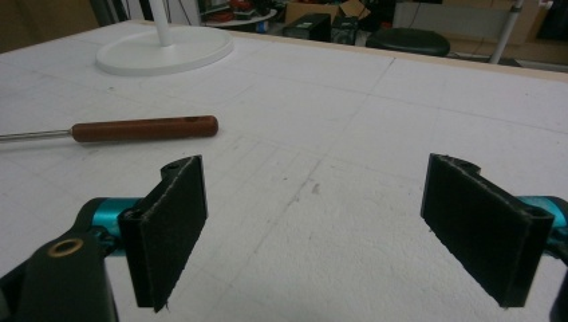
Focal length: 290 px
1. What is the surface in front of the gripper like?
It is a flat, white tabletop with faint lines and some dark marks on it.
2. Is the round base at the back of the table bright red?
No, the round base at the back of the table is white.
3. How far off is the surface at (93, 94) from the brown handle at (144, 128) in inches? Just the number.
6.1
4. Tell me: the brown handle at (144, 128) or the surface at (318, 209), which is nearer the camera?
surface at (318, 209)
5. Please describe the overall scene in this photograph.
Two dark gripper fingers with teal parts extend over a white, slightly marked tabletop. A tool with a brown handle and a thin metal shaft lies on the left, and a round white base with a post stands behind it. Beyond the table edge, a dark round seat, a cardboard box and other assorted items are visible.
